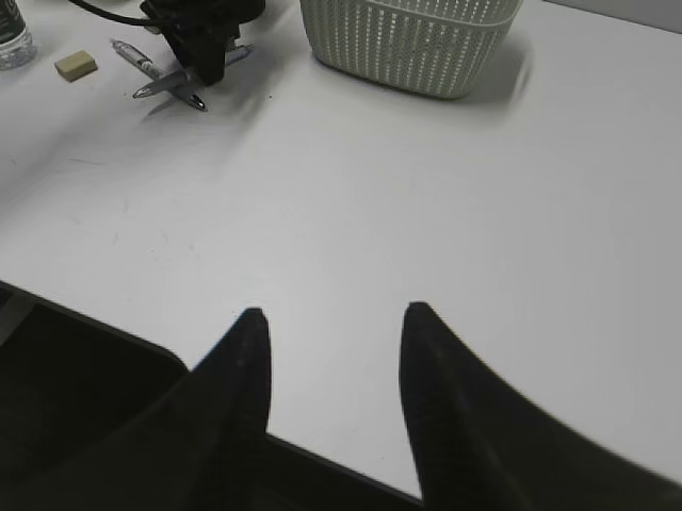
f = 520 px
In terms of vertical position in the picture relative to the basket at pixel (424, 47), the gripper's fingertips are further down.
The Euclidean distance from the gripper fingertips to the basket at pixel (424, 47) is 41 cm.
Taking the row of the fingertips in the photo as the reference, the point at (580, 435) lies below it.
